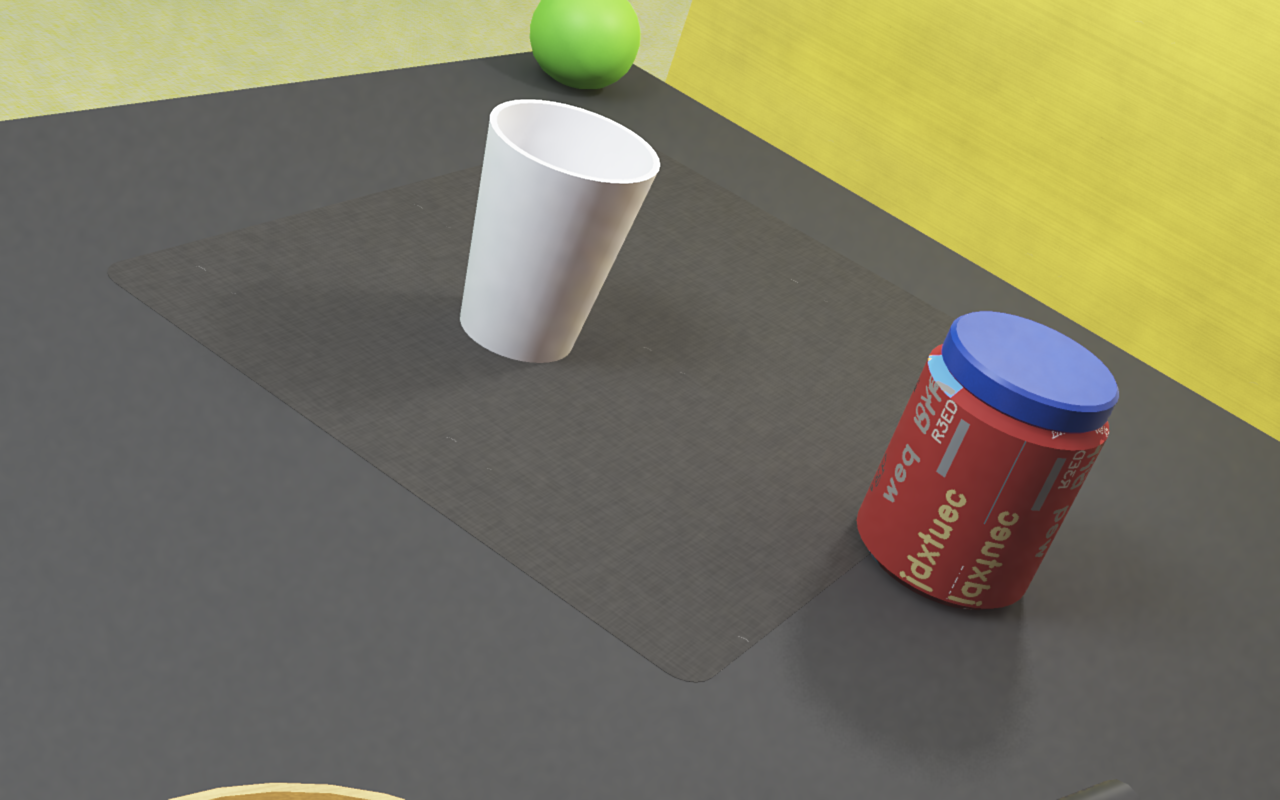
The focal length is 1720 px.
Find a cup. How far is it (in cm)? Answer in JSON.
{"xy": [549, 224], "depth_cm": 81.9}
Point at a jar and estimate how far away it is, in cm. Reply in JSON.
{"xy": [987, 460], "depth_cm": 75.4}
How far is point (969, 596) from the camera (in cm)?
78.8
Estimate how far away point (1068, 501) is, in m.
0.78
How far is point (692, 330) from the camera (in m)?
0.95
